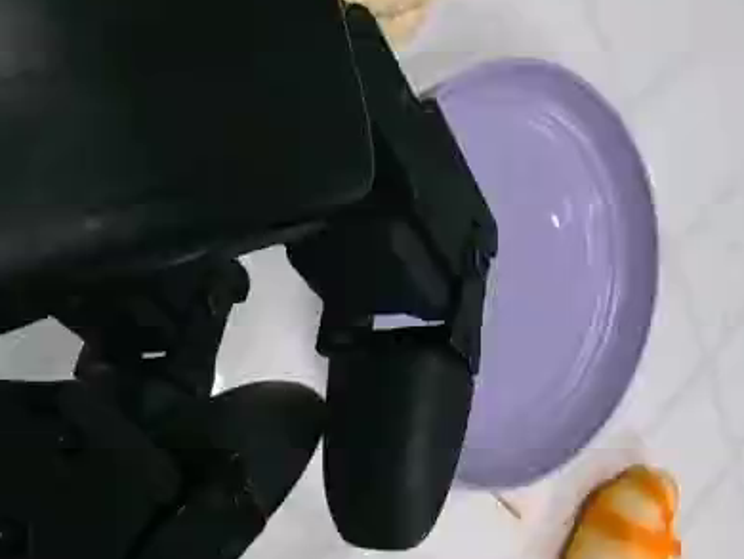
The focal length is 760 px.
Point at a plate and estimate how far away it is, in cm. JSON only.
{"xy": [552, 153], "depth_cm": 36.9}
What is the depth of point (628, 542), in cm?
42.1
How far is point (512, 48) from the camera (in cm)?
35.4
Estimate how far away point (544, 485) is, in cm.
42.0
